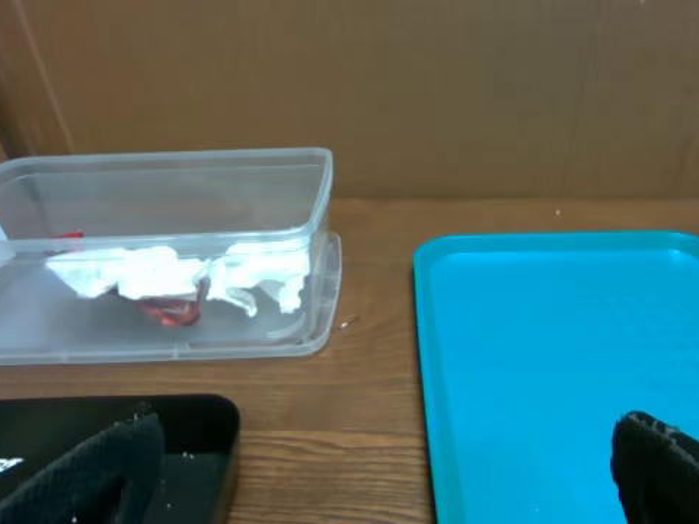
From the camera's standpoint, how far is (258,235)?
0.313m

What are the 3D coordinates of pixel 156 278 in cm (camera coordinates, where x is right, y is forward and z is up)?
(-13.2, 33.8, -1.2)

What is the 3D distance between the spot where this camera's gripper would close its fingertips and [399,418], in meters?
0.225

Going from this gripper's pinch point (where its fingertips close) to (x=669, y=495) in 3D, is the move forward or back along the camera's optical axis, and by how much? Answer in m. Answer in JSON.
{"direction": "back", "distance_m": 0.021}

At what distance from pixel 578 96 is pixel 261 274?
424 mm

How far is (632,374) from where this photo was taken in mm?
319

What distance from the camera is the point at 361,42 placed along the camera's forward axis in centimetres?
52.3

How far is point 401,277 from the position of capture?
0.453m

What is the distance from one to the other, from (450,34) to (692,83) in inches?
11.14

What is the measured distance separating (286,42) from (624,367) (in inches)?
18.48

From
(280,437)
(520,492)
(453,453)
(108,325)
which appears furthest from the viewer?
(108,325)

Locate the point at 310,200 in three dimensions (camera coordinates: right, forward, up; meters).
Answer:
(-0.036, 0.466, 0.060)

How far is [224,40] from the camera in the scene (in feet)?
1.788

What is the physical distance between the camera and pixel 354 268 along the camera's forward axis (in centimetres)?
47.1

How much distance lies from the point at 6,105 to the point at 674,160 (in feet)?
2.716

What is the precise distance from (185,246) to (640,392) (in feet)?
1.053

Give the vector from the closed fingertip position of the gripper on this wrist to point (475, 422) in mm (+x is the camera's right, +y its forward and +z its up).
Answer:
(73, 201, -69)

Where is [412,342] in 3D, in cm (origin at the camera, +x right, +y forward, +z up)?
(5.1, 37.1, -6.4)

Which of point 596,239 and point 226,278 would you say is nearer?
point 226,278

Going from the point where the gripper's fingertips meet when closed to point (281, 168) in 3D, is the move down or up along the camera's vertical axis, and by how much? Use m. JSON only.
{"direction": "up", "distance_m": 0.122}

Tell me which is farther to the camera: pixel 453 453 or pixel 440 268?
pixel 440 268

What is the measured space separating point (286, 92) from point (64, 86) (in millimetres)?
270

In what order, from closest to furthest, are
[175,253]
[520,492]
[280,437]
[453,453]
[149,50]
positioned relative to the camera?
1. [520,492]
2. [453,453]
3. [280,437]
4. [175,253]
5. [149,50]

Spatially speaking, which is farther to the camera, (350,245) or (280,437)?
(350,245)

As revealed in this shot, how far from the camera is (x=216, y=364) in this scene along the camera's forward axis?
1.197ft

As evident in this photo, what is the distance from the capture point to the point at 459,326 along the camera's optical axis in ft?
1.244

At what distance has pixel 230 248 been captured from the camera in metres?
0.319
